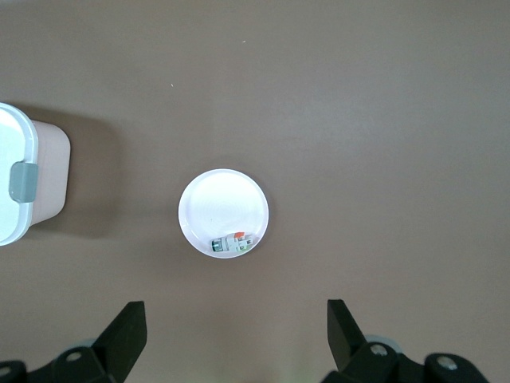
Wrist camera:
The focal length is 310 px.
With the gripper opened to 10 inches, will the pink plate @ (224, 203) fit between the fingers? Yes.
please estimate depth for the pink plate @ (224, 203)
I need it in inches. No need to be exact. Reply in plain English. The depth of the pink plate @ (224, 203) is 25 inches.
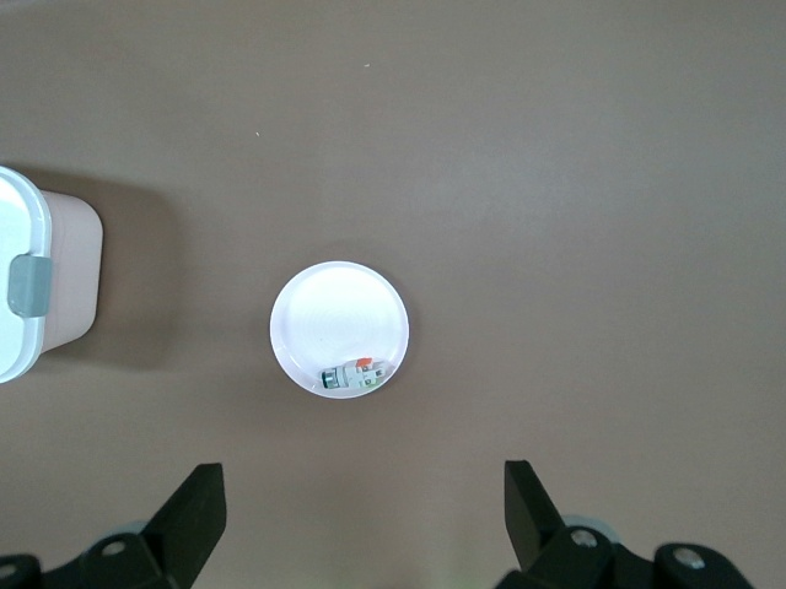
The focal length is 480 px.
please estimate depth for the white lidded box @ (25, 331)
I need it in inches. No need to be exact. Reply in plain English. The depth of the white lidded box @ (25, 331) is 20 inches.
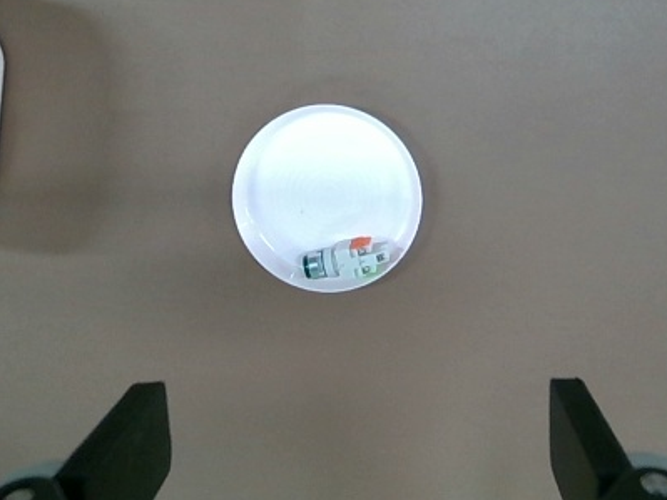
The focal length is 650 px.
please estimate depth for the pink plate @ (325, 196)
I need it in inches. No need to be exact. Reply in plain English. The depth of the pink plate @ (325, 196) is 25 inches.
